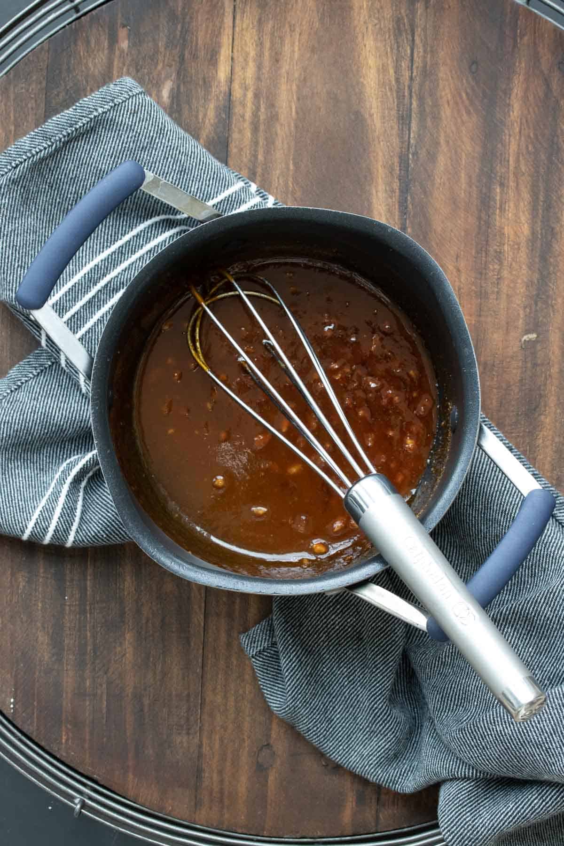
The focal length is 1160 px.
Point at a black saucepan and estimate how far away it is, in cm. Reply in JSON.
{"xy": [275, 242], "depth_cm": 63.4}
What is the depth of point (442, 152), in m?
0.671
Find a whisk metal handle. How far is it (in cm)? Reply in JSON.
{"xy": [442, 592], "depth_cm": 50.9}
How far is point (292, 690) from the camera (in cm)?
67.4
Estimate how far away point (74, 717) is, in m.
0.688
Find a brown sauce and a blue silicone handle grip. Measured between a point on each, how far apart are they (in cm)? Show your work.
Brown sauce: pixel (250, 459), depth ≈ 62.8 cm
Blue silicone handle grip: pixel (77, 232), depth ≈ 56.1 cm
Offset across the image ≈ 13.9 cm
Depth offset = 62.8 − 56.1 = 6.7 cm
Distance = √(offset across the image² + depth offset²) = √(13.9² + 6.7²) = 15.4 cm
